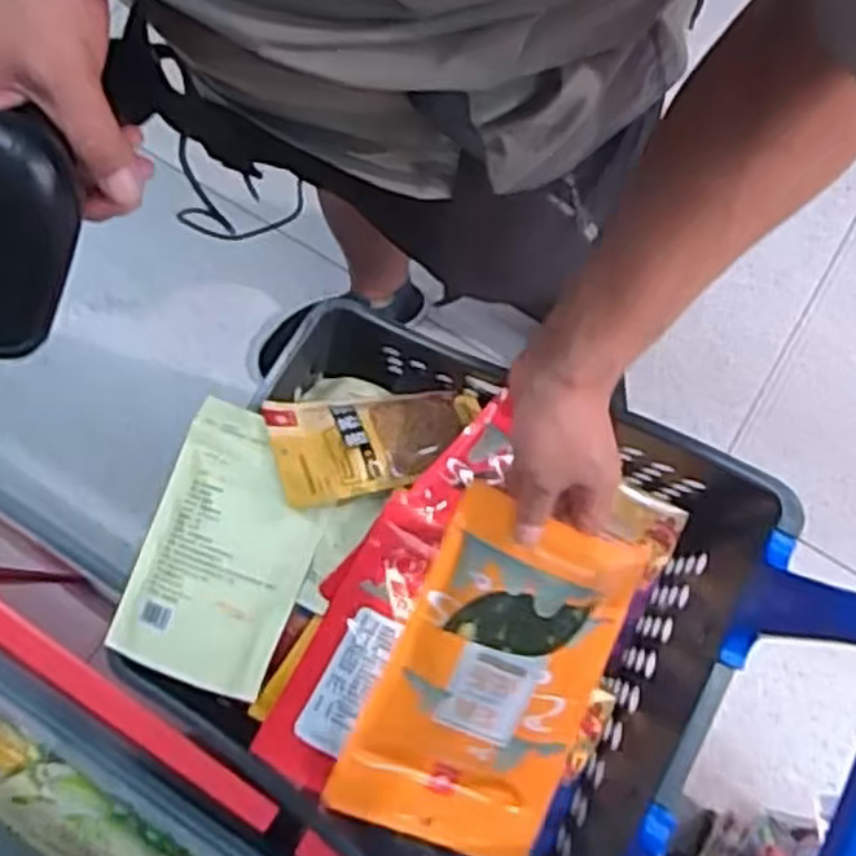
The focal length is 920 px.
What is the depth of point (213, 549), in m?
0.762
